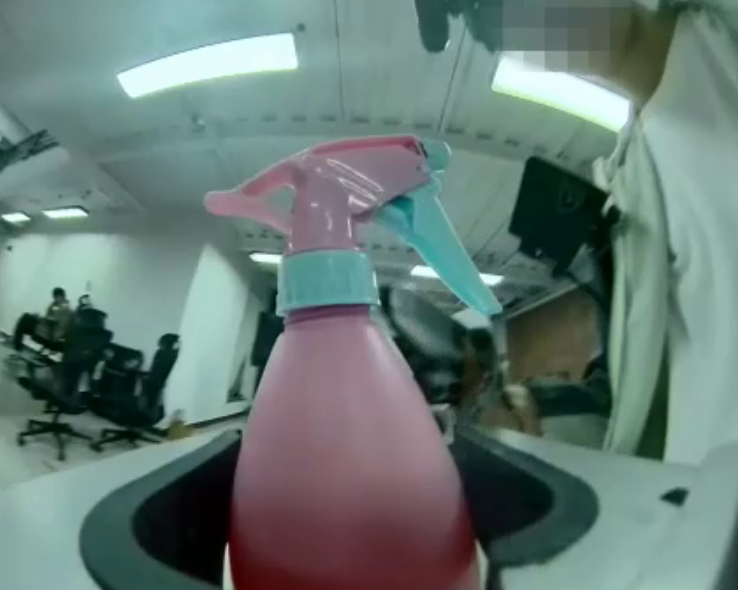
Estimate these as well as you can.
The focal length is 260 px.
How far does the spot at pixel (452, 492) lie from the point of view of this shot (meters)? It's about 0.078 meters away.
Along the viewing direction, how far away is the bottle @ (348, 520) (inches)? 2.5 inches or so.
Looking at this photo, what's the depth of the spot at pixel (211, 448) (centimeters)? Estimated at 7.6 centimeters.
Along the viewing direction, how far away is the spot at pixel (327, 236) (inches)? 4.1 inches.
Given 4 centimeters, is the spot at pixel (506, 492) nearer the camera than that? nope
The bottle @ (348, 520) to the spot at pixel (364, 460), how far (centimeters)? About 1.9 centimeters apart.
